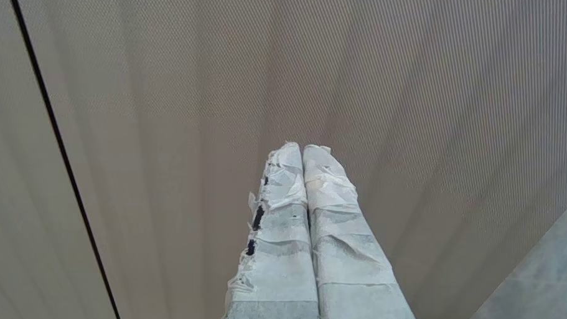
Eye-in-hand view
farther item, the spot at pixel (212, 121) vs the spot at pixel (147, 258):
The spot at pixel (147, 258)
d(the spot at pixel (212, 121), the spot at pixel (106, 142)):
8 centimetres
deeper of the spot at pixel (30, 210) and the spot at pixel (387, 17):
The spot at pixel (30, 210)
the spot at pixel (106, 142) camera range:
30 centimetres
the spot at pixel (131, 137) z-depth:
30 centimetres
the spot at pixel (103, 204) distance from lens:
34 centimetres
